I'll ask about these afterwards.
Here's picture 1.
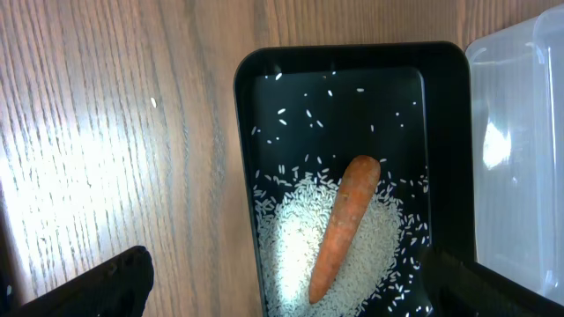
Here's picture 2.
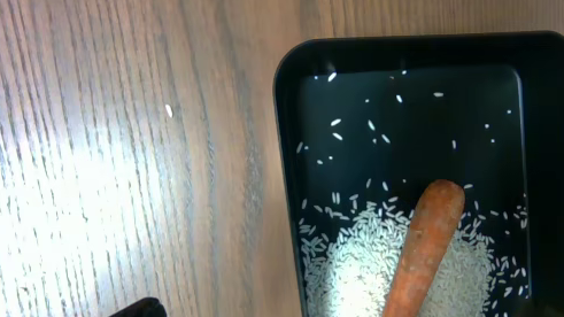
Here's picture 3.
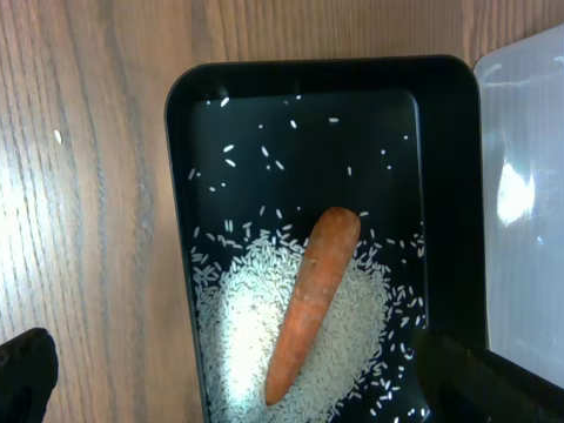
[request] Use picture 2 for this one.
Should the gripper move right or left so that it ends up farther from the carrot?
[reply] left
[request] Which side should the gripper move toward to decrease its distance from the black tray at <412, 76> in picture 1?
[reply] right
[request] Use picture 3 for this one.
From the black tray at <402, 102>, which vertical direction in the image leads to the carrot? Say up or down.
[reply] down
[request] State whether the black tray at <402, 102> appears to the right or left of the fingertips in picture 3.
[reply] right
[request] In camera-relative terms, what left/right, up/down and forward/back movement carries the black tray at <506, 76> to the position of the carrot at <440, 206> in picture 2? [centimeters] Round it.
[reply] left: 5 centimeters, down: 9 centimeters, back: 3 centimeters
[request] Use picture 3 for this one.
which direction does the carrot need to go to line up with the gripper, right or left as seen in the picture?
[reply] left
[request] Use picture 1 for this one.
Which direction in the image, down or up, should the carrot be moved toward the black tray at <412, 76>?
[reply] up
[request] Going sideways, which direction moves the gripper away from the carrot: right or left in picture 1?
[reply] left
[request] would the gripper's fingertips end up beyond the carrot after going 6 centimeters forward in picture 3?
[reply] no
